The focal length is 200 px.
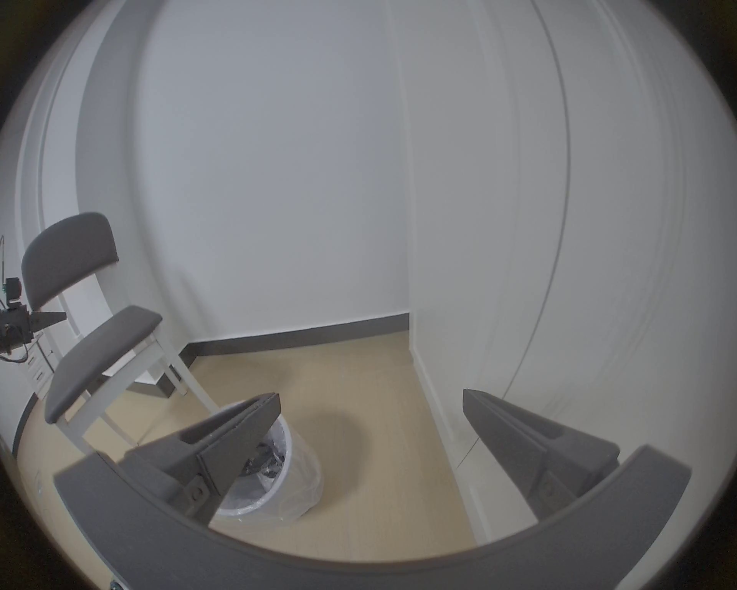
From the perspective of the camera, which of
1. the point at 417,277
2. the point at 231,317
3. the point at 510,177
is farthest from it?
the point at 231,317

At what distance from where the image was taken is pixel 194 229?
22.56 inches

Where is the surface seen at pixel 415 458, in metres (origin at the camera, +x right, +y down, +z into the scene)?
(0.118, 0.415, 0.418)

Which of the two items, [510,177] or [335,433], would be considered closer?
[510,177]

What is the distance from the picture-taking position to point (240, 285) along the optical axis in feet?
2.295

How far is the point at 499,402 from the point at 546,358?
106mm

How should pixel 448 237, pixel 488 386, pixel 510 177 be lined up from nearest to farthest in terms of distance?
1. pixel 510 177
2. pixel 488 386
3. pixel 448 237

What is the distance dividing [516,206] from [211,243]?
0.868m

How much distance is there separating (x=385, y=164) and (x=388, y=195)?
103mm

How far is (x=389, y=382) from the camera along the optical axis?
2.128ft

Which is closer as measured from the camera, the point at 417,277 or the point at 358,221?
the point at 417,277

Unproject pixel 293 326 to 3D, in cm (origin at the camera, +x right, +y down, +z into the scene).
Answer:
(-32.2, 12.8, 81.1)

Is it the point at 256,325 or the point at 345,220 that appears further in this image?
the point at 256,325

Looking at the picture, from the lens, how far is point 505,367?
0.585ft

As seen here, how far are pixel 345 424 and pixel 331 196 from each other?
71.2 cm

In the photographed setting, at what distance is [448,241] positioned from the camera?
269 millimetres

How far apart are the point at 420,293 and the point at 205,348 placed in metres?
1.038

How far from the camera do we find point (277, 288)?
725 millimetres

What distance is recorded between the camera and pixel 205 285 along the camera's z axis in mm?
677

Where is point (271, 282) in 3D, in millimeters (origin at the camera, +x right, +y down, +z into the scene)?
(-375, -54, 710)

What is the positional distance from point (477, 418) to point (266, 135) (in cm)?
79.3

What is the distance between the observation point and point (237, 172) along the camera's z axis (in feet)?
1.700

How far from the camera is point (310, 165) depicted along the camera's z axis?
0.547 m
